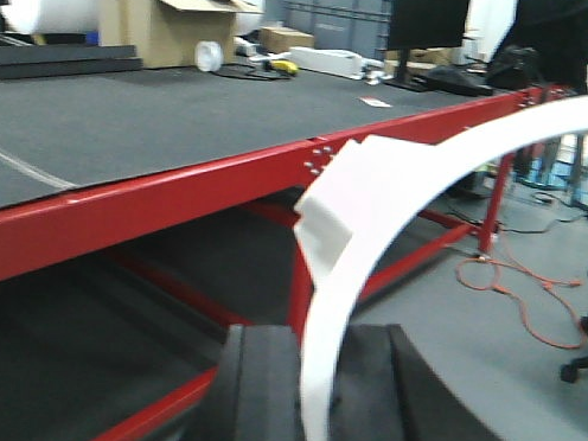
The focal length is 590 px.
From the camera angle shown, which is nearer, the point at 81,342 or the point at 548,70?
the point at 81,342

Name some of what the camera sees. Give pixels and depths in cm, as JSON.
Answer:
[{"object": "cardboard box", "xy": [160, 16], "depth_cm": 188.7}]

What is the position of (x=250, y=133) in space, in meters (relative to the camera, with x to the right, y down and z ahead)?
(-0.101, -0.204, 1.374)

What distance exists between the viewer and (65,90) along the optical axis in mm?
1574

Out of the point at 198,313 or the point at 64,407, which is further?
the point at 198,313

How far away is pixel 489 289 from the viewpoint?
7.816ft

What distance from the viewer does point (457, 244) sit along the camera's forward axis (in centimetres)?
274.9

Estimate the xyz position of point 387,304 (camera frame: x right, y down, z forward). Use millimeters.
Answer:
(353, 317, 2220)

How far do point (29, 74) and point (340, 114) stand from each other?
87.7cm

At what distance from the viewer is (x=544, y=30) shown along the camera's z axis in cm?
245.8

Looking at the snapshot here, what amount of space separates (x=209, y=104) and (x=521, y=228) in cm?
201.5

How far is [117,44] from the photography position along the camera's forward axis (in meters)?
1.917

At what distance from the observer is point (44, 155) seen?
1105 millimetres

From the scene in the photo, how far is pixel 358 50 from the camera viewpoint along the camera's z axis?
270.8 centimetres

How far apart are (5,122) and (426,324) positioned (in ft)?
4.897

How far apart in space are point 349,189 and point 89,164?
104.0 centimetres

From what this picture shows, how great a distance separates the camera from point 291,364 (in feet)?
0.325
